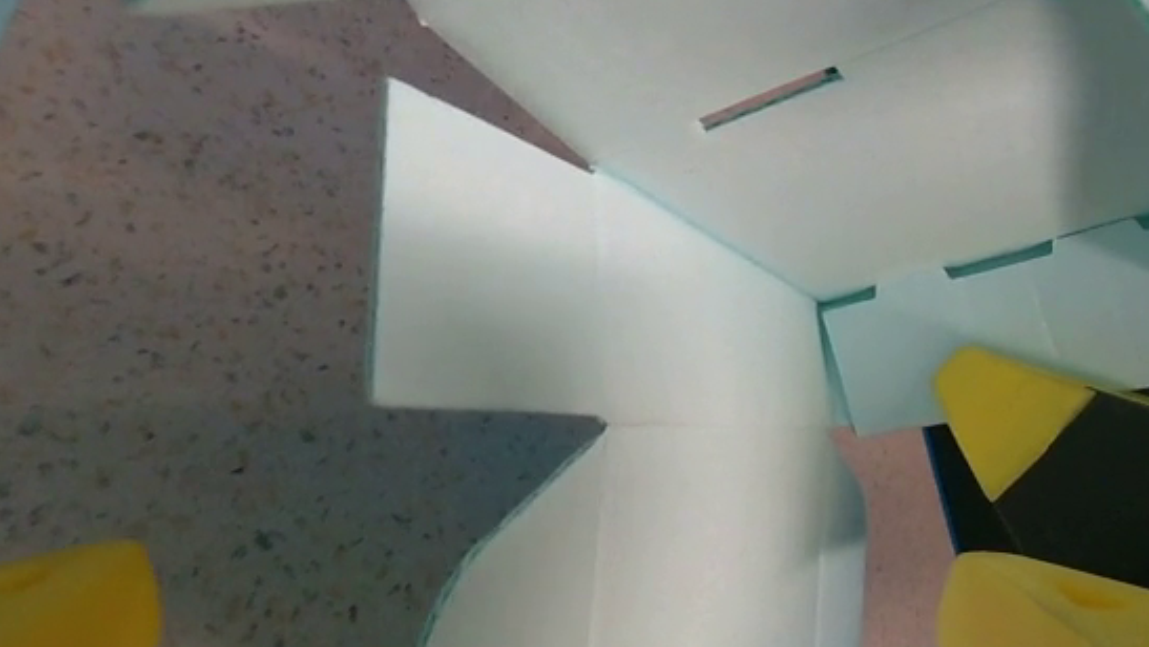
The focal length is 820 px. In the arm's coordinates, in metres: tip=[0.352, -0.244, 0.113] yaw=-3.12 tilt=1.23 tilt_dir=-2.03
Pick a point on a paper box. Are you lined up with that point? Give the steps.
Paper box: pixel (841, 55)
Where the gripper would land if it went straight down: (442, 604)
Gap right in the picture ≈ 0.009 m
Gap up in the picture ≈ 0.065 m
Picture right, in the arm's axes = (cos(yaw), sin(yaw)) = (cos(-3.12), sin(-3.12)) = (-1.000, -0.022)
Picture up, in the arm's axes = (-sin(yaw), cos(yaw)) = (0.022, -1.000)
Move = gap right · picture right + gap up · picture up = 0.009 · (-1.000, -0.022) + 0.065 · (0.022, -1.000) = (-0.008, -0.065) m
Target = tip + move = (0.352, -0.244) + (-0.008, -0.065) = (0.344, -0.309) m
Distance to move = √((-0.008)² + (-0.065)²) = 0.065 m
Lined up (within 0.02 m)? 0.065 ≥ 0.02, so no
